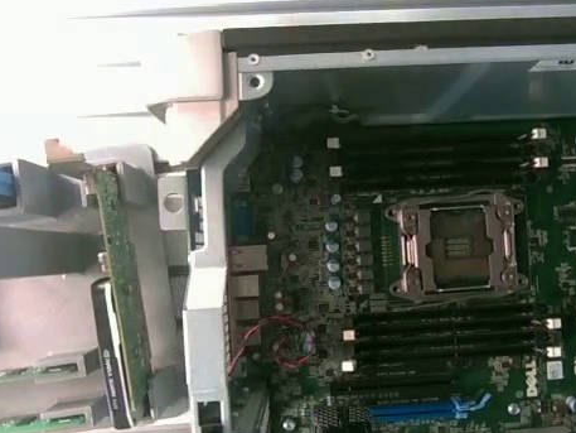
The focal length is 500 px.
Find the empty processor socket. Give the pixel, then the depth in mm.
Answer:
(456, 249), 353 mm

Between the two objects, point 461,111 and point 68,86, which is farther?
point 68,86

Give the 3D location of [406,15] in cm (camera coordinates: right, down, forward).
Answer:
(9.4, -15.8, 39.2)

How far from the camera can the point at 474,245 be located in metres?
0.35

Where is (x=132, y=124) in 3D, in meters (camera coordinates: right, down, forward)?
(-0.118, -0.070, 0.391)

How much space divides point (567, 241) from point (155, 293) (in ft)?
1.02

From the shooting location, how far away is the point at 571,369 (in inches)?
13.68

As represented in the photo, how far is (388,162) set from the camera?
359mm

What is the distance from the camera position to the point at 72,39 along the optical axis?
398 millimetres

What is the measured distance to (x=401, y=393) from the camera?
34.9cm

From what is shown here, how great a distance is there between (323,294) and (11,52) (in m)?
0.30

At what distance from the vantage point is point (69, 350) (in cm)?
37.1

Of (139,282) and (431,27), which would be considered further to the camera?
(139,282)

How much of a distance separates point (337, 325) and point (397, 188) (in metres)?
0.11

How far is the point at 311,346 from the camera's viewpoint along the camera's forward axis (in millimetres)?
348

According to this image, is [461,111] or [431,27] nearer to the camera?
[431,27]

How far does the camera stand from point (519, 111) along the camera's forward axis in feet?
1.12

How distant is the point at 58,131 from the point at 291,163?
183mm
